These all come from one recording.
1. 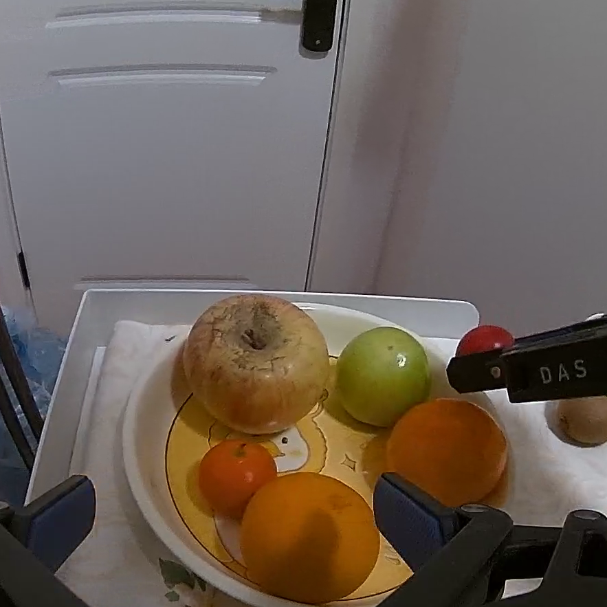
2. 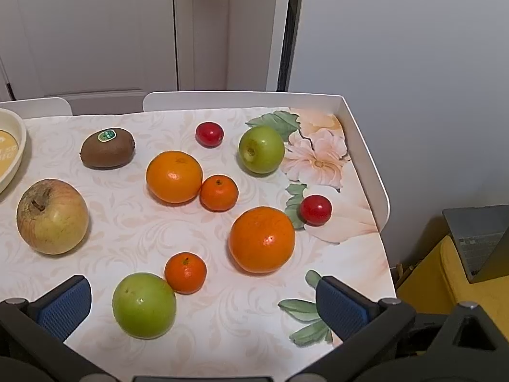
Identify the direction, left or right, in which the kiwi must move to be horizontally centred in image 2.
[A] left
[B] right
[B]
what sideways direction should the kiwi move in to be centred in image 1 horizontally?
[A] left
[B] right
[A]
